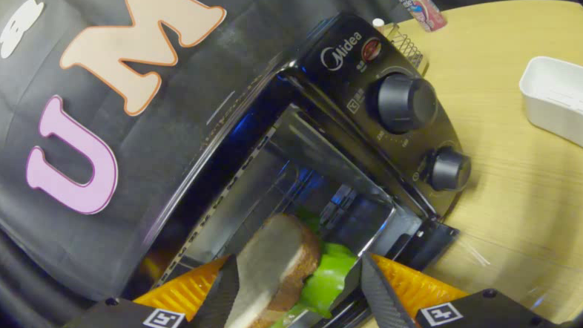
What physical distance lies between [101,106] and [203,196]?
0.563 m

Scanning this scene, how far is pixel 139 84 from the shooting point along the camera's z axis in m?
0.460

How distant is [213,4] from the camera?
1.589 feet

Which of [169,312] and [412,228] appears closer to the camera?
[169,312]

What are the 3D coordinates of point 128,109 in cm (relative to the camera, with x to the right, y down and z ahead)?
(-38.3, -14.4, 46.4)

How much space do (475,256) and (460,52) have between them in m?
0.359

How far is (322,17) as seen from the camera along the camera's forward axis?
0.609 meters

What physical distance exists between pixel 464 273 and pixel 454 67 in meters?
0.326

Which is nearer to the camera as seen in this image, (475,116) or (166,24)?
(475,116)

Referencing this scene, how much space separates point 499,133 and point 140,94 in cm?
65.2

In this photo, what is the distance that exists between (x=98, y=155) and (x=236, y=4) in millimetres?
572

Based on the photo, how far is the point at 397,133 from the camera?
118 millimetres

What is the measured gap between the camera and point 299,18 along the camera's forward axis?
1.923 feet

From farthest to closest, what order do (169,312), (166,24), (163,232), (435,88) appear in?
(166,24)
(435,88)
(163,232)
(169,312)

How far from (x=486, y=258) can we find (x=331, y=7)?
815 millimetres

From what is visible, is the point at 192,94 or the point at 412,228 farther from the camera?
the point at 192,94

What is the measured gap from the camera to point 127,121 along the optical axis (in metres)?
0.470

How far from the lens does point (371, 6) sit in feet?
2.197

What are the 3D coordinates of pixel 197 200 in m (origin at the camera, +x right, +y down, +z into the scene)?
(-0.038, 0.017, 0.093)

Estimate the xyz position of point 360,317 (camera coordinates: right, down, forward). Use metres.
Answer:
(0.051, 0.135, 0.145)

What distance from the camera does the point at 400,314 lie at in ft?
0.222

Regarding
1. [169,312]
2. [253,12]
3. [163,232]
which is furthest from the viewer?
[253,12]

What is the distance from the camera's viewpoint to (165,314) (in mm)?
63
